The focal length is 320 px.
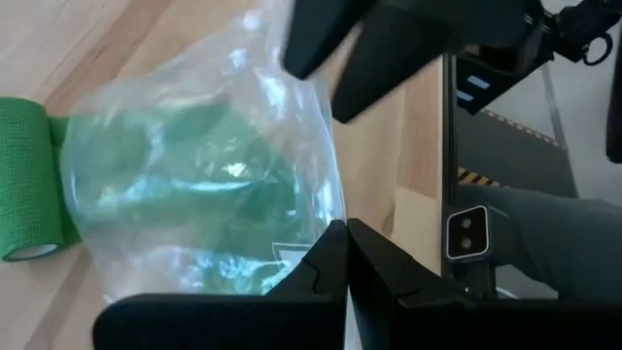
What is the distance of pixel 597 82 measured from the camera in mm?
2207

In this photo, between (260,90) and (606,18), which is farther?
(606,18)

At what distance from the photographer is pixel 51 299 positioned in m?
0.190

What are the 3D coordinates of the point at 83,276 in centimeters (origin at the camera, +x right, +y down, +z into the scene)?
(-14.8, 6.4, 20.0)

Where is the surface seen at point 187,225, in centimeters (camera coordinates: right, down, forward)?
(-9.3, 3.5, 23.3)

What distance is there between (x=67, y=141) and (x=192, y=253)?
0.121 m

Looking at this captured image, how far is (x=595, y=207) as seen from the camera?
0.567m

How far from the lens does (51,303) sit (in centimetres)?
18.9

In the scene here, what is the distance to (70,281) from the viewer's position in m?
0.197

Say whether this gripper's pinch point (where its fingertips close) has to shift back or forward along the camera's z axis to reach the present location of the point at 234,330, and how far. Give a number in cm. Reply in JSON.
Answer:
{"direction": "back", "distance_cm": 7.5}

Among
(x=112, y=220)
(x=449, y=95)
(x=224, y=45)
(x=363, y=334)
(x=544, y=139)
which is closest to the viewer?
(x=363, y=334)

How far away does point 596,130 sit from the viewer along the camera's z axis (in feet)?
6.455

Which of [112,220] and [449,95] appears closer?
[112,220]

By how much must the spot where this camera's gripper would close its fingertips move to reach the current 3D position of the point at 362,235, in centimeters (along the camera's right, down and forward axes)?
(0.4, -0.3, -2.2)

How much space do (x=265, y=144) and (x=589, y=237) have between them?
58.5 centimetres

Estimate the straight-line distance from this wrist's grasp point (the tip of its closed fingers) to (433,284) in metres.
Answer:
0.050

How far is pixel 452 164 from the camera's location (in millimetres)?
350

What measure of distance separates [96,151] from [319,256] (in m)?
0.224

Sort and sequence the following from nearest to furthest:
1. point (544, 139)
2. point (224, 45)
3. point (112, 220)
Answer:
point (112, 220)
point (224, 45)
point (544, 139)

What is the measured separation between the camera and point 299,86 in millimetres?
306

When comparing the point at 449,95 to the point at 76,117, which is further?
the point at 449,95

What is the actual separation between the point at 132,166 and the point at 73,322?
4.18 inches

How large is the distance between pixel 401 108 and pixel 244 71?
181 mm

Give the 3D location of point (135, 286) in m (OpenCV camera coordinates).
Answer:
(-0.118, 0.072, 0.208)

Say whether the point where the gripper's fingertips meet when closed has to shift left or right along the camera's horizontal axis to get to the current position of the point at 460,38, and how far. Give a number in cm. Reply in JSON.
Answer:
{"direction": "right", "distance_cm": 5.0}

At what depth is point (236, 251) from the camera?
233mm

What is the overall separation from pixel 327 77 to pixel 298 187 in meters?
0.136
